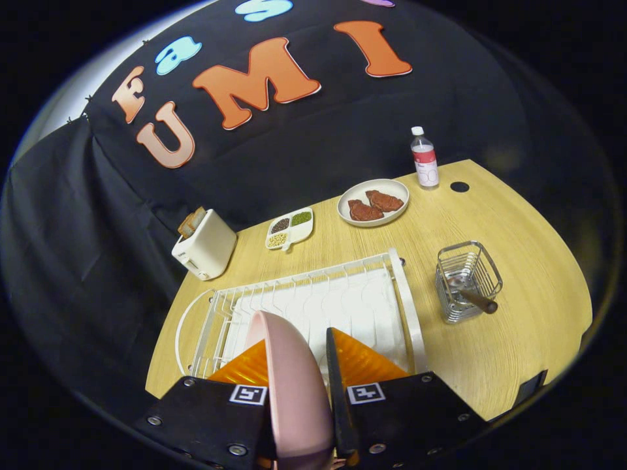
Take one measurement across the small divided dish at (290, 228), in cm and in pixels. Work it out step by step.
Actual size: about 16.4 cm
Edges: (265, 242), (313, 218)
Apparent size = sqrt((313 - 265)^2 + (242 - 218)^2) = 54 px
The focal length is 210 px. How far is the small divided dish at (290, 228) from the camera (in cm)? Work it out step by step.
Depth = focal length * actual size / apparent size = 210 * 16.4 / 54 = 63.8 cm
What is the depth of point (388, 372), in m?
0.08
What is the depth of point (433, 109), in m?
0.45
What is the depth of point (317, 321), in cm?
35.8
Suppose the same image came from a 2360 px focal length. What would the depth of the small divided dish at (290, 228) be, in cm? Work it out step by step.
Depth = focal length * actual size / apparent size = 2360 * 16.4 / 54 = 716.7 cm
